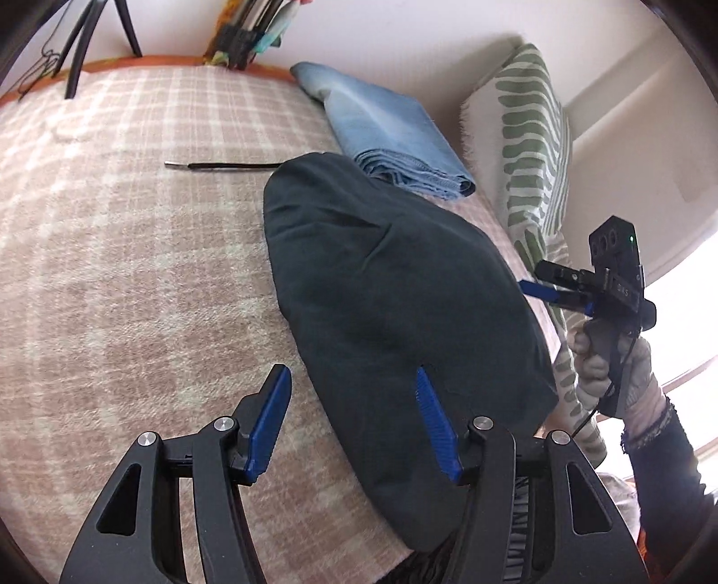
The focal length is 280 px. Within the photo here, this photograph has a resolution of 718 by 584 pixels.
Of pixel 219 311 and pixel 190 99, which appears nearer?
pixel 219 311

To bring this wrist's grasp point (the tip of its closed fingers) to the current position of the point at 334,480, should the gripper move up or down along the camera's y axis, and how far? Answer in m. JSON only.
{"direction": "down", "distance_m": 0.066}

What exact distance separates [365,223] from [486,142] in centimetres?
52.1

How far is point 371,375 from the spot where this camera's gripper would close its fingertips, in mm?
22

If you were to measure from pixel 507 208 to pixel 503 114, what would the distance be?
22.5 cm

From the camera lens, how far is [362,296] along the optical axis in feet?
0.517

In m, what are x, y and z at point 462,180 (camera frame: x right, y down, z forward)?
(0.156, -0.166, 0.356)

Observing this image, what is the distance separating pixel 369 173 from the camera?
0.869 feet

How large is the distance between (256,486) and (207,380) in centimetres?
5.8

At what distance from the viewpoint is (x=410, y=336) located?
0.541 ft

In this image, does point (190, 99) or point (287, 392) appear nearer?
point (287, 392)

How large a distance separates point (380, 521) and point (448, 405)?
110 millimetres

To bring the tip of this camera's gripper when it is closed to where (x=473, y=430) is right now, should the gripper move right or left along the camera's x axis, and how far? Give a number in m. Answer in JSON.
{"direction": "right", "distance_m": 0.034}

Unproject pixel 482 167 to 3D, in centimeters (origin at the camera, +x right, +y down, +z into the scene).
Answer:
(28.3, -28.3, 51.9)

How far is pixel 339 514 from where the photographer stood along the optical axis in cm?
11.6

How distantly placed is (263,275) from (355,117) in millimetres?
226

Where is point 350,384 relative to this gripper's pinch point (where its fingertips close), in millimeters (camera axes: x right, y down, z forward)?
(-2, 13, 11)

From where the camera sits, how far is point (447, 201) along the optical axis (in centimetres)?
37.6

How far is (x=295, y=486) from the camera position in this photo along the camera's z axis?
0.373ft

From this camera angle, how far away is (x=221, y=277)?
146 millimetres

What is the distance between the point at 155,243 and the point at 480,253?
9.72 inches

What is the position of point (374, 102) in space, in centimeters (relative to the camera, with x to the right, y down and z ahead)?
(3.0, -28.9, 34.1)

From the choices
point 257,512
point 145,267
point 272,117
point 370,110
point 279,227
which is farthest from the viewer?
point 370,110

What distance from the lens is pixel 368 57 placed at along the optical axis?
0.362 metres

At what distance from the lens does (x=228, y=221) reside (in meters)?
0.164

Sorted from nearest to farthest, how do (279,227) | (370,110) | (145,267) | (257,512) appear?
(257,512) → (145,267) → (279,227) → (370,110)

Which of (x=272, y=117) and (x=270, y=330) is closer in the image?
(x=270, y=330)
